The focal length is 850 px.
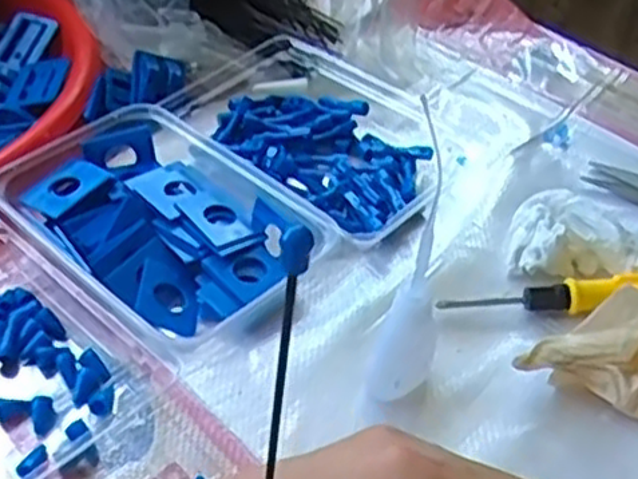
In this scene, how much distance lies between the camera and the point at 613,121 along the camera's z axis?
0.568 metres

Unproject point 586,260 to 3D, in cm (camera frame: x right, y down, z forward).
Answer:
(14.4, 1.1, 46.1)

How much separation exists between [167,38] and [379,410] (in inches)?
12.24

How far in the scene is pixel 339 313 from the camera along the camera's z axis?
43.8 cm

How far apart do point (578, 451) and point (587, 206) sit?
0.468ft

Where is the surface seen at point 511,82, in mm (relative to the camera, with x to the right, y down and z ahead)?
(136, -111, 603)

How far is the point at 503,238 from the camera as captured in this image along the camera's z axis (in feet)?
1.558

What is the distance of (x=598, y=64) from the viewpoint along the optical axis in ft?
2.007

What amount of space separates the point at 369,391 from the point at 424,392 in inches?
1.01

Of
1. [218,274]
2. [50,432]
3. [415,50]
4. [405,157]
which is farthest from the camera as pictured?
[415,50]

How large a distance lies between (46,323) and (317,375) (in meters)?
0.138

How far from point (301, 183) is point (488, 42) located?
0.742 ft

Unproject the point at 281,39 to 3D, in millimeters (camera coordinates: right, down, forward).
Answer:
(-25, -136, 577)

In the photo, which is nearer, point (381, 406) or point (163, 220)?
point (381, 406)

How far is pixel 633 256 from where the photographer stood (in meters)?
0.449

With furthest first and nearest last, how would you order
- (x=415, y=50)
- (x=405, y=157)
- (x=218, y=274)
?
(x=415, y=50) > (x=405, y=157) > (x=218, y=274)

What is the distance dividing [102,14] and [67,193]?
165mm

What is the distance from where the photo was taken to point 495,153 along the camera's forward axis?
0.538m

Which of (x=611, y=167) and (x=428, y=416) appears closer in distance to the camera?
(x=428, y=416)

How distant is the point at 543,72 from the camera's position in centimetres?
60.5

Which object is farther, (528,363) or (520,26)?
(520,26)

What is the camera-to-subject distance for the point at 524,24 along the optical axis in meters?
0.652

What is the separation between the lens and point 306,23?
0.599 metres
